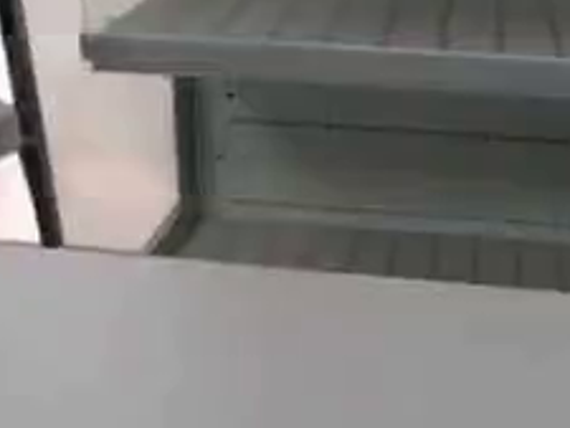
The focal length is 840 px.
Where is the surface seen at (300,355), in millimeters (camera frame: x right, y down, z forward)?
(5, 47, 274)

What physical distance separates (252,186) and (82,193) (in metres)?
0.378

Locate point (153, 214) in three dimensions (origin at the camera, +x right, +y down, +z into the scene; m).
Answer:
(-0.174, 0.003, 1.147)

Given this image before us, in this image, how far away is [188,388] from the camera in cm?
26.0

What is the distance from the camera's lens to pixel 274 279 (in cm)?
32.1

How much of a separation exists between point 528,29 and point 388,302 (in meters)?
0.669

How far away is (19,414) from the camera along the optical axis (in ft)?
0.826

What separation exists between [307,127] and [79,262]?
3.037 feet

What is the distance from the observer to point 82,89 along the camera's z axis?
93.4cm

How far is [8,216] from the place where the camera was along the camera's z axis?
1.654m

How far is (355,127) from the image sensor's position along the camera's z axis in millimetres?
1229

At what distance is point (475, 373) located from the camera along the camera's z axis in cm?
26.2

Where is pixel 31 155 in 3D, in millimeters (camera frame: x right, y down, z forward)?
(-243, -53, 843)

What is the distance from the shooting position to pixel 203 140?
127.3 centimetres

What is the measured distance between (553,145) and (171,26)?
56.7cm

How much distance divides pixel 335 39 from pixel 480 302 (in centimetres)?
59.9

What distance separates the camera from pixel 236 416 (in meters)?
0.248
